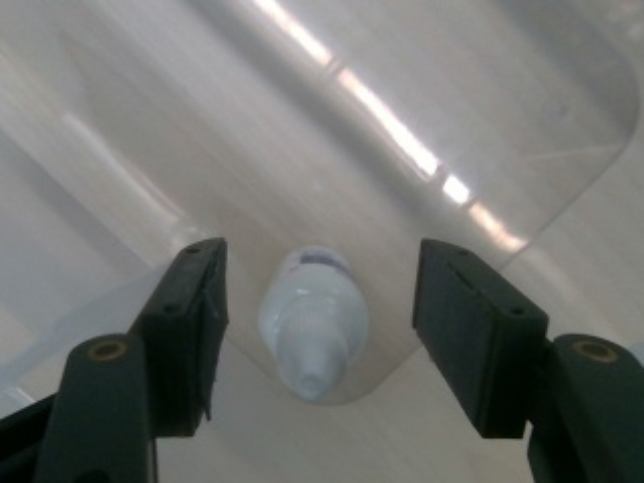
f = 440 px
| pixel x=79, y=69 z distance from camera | 6.3 in |
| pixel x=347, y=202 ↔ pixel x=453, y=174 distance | 1.7 in |
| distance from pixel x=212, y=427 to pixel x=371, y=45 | 6.6 in |
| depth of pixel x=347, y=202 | 6.9 in |
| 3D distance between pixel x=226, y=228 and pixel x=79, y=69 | 3.3 in |
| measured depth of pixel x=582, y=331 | 7.4 in |
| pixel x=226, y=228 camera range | 6.8 in |
